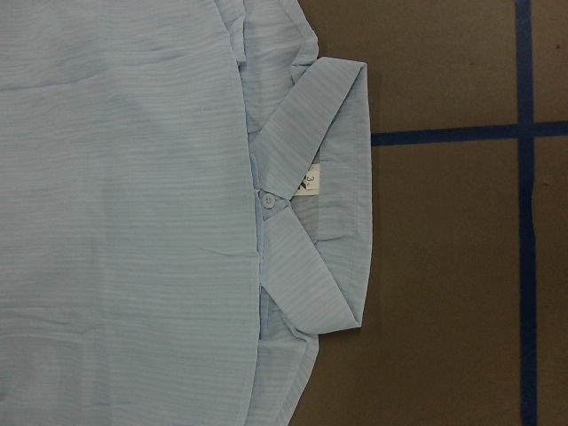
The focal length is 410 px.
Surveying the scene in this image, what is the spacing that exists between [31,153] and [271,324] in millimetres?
312

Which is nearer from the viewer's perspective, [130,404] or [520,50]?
[520,50]

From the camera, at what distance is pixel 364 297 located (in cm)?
30.5

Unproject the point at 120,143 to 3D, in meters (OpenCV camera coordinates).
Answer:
(-0.157, -0.065, 0.390)

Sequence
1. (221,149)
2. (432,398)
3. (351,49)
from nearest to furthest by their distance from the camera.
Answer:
1. (432,398)
2. (351,49)
3. (221,149)

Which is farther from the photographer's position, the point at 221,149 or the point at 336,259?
the point at 221,149

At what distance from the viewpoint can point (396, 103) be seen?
0.314m

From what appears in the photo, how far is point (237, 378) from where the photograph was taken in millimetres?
336

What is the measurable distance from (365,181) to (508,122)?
4.19 inches

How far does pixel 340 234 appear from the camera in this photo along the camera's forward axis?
0.315 meters

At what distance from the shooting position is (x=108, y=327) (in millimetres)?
377

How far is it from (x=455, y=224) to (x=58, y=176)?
1.227 ft

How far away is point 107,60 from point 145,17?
5.7 cm

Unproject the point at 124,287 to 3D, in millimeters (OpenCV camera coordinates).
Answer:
(-148, 69, 377)

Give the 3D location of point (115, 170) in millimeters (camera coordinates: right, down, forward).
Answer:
(-161, -39, 389)

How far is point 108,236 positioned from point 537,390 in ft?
1.200

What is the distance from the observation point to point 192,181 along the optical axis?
1.186 ft

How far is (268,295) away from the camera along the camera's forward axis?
336 mm

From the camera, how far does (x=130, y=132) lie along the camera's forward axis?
387mm

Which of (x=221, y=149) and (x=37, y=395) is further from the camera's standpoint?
(x=37, y=395)

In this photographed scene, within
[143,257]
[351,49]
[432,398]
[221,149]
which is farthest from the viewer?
[143,257]

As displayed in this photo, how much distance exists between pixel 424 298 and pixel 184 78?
0.279 meters

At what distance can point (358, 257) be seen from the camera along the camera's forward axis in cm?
30.9
